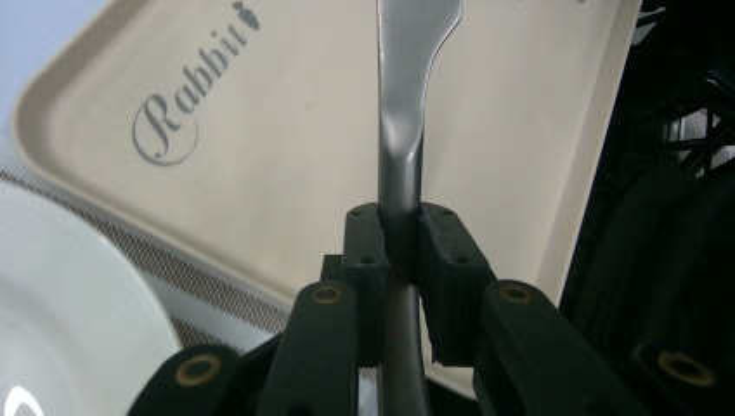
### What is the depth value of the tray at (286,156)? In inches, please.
7.6 inches

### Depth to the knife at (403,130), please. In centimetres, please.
9.5 centimetres

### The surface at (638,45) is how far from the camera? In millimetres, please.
392 millimetres

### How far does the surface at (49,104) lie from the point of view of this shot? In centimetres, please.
17.0 centimetres

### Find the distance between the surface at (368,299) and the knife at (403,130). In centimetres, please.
4.5 centimetres

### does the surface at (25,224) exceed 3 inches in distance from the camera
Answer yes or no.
Yes

